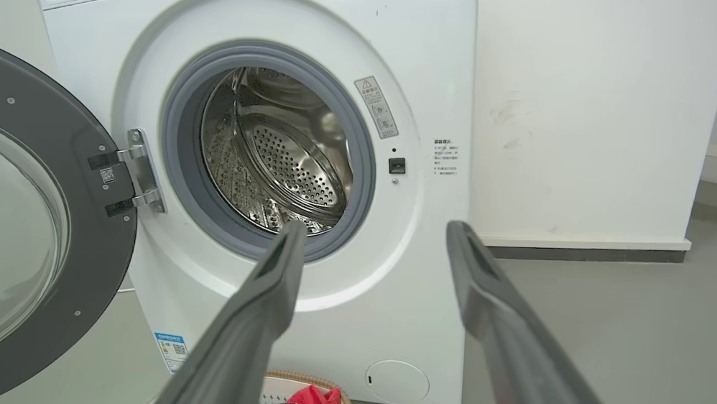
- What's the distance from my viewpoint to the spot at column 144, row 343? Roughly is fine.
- 93 cm
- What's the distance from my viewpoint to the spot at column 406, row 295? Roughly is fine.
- 55 cm
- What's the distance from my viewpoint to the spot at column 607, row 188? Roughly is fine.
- 99 cm
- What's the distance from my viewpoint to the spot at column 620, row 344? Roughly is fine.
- 76 cm
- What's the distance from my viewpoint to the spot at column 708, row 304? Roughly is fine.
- 84 cm
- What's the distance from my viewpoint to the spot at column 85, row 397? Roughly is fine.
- 78 cm
